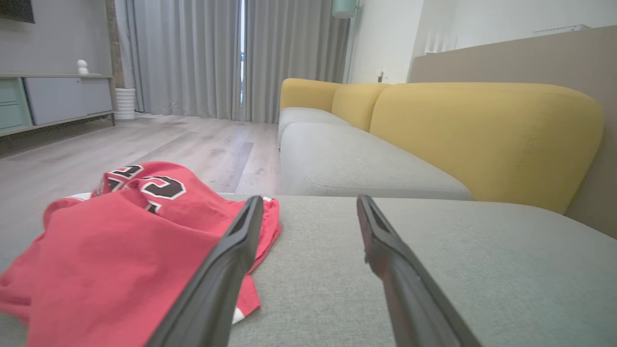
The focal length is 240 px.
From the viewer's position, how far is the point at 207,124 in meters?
2.939

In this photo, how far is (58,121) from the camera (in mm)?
1676

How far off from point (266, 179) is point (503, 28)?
1662 mm

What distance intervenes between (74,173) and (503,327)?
1.837 metres

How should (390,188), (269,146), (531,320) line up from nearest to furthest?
(531,320) < (390,188) < (269,146)

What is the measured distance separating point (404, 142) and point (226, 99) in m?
2.942

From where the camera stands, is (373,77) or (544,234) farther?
(373,77)

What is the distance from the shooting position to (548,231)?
1.382 ft

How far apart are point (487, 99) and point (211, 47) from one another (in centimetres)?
343.2

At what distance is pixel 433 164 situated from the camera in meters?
0.994

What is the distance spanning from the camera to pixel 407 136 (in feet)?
3.966

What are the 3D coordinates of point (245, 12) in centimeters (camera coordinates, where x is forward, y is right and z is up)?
(305.2, -84.2, 227.1)

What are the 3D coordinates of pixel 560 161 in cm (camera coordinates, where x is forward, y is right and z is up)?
(65.1, 73.1, 6.7)

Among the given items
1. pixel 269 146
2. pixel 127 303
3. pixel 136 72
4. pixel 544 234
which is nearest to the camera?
pixel 127 303

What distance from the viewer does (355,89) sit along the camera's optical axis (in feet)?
6.668

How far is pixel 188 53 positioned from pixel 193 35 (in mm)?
241

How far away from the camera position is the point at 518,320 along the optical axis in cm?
22.5

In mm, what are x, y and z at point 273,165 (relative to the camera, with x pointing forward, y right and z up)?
(1756, -262, 139)

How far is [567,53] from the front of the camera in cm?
77.8

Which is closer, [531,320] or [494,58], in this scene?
[531,320]

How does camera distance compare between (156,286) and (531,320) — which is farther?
(531,320)

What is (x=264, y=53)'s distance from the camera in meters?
3.260

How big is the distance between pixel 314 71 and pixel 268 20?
2.939 ft
